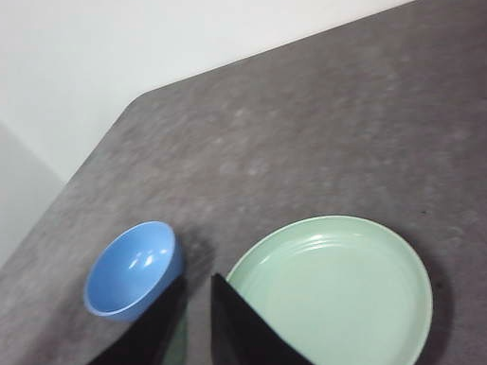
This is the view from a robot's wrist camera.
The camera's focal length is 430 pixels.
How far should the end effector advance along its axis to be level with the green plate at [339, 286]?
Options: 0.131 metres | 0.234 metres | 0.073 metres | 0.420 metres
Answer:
0.234 metres
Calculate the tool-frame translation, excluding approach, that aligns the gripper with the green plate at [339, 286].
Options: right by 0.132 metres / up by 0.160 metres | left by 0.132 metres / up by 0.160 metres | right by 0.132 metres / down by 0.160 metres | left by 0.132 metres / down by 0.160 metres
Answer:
right by 0.132 metres / down by 0.160 metres
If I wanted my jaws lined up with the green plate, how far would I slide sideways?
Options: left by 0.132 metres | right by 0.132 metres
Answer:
right by 0.132 metres
